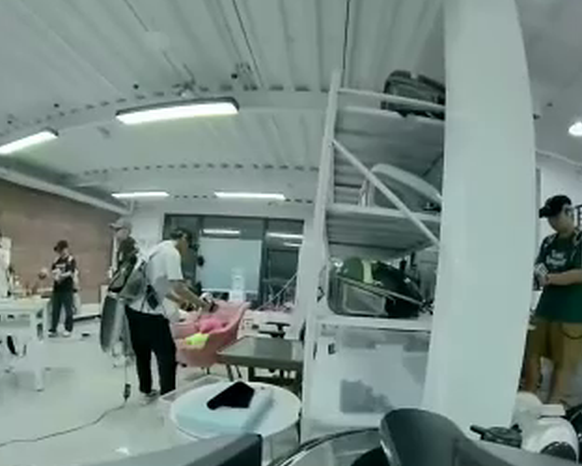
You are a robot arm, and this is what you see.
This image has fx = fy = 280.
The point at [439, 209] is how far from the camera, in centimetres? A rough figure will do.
115 cm

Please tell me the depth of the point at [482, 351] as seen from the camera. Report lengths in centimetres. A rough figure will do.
67 cm

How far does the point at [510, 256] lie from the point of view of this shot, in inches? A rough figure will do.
28 in

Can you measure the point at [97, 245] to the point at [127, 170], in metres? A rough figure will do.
2.03 m

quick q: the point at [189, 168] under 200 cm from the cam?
Nope

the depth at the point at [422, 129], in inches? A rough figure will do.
46 in

